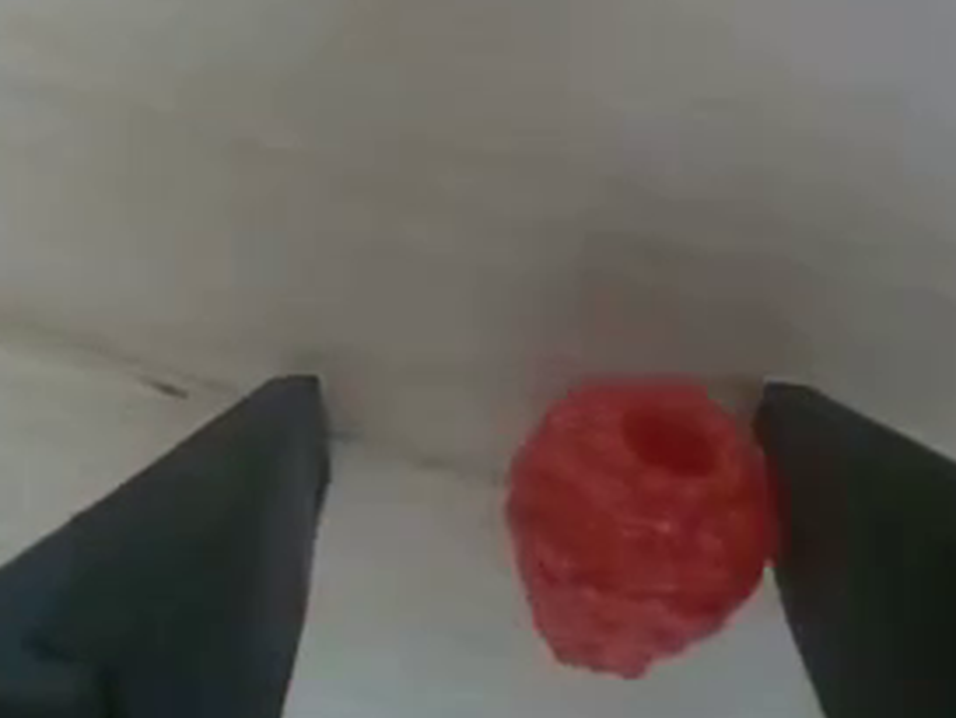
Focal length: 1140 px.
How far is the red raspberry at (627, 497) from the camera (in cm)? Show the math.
True size: about 2.2 cm
Endpoints: (574, 391), (698, 638)
Size in the image = sqrt((698 - 574)^2 + (638 - 391)^2) = 276 px
Distance = focal length * true size / size in the image = 1140 * 2.2 / 276 = 9.1 cm
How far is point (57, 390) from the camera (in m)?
0.103
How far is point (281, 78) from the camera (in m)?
0.098
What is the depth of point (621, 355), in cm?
10.4
